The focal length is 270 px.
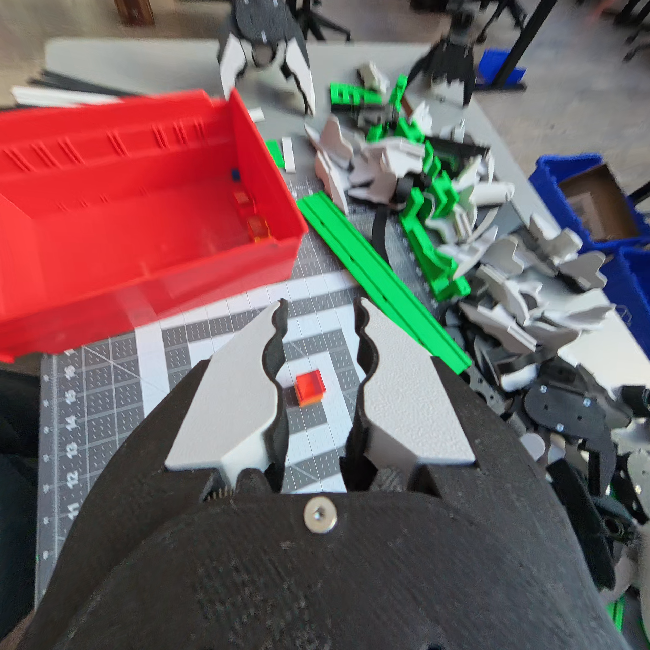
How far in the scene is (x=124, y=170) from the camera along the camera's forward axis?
1.091 ft

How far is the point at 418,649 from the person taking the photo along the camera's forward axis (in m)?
0.037

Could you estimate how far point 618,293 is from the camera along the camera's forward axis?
118.1cm

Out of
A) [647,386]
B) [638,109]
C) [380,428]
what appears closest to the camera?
[380,428]

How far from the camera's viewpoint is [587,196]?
129.6 centimetres

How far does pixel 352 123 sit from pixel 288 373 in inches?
18.15

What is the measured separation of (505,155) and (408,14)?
2.903 m

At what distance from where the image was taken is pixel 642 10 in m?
2.767

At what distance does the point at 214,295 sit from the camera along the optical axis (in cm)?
31.0

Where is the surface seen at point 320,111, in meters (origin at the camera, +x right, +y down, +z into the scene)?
(-0.008, -0.380, 0.486)

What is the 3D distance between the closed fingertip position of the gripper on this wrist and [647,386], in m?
0.525

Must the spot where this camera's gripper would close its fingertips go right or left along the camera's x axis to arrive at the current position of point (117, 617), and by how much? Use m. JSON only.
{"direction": "left", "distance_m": 0.028}

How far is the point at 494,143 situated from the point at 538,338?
411 millimetres

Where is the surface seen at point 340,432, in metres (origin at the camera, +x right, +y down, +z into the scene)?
(0.017, 0.119, 0.302)

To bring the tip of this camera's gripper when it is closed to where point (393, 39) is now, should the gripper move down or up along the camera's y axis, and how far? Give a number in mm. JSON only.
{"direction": "up", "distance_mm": 2208}

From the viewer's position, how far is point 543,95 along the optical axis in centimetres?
215.9

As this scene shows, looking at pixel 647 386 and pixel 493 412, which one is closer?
pixel 493 412

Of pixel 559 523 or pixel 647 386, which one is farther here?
pixel 647 386

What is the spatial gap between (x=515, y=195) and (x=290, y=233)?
1.453ft

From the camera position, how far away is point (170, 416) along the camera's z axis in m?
0.074

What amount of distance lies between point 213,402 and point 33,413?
1.518 ft

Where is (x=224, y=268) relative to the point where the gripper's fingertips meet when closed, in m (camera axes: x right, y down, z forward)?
(-0.094, -0.041, 0.108)

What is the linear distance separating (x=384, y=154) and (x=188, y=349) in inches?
14.83

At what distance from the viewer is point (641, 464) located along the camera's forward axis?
1.033ft

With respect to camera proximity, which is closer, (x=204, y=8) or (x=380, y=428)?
(x=380, y=428)

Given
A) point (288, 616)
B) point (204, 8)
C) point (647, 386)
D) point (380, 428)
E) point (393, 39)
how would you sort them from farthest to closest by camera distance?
point (393, 39), point (204, 8), point (647, 386), point (380, 428), point (288, 616)

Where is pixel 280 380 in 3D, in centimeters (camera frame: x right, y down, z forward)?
(-5.1, 6.3, 31.2)
